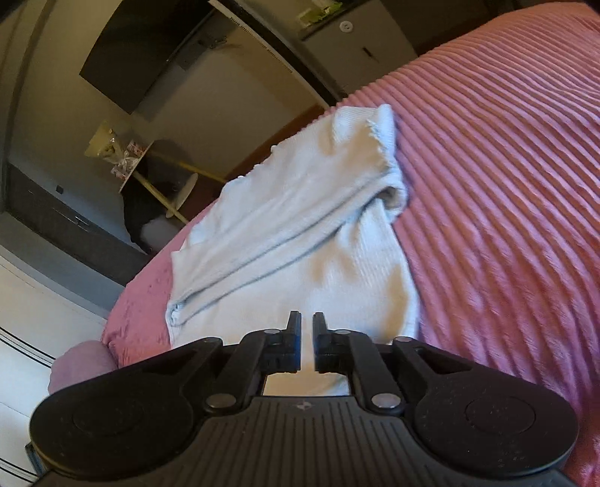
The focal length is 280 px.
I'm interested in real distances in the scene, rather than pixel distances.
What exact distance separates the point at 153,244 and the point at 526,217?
2.134 meters

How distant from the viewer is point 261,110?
63.32 inches

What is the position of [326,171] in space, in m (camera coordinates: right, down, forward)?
(0.024, -0.094, 0.309)

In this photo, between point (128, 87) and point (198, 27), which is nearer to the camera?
point (198, 27)

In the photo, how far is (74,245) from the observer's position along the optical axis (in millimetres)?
2316

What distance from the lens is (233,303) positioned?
0.335 meters

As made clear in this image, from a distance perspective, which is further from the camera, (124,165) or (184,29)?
(124,165)

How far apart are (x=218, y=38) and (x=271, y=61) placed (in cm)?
35.3

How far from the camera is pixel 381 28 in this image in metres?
0.856

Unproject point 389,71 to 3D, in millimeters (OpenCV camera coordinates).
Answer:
(378, -817, 1021)

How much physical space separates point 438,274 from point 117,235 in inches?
114.94

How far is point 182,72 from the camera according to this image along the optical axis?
132.6 centimetres

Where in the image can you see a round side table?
(150, 176)

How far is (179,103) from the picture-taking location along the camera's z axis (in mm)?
1487

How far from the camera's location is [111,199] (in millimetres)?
1983

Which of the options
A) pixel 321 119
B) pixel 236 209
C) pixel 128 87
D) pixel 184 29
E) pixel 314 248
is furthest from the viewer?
pixel 128 87

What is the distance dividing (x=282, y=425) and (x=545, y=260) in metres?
0.189

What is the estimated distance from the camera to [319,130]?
37.6 cm
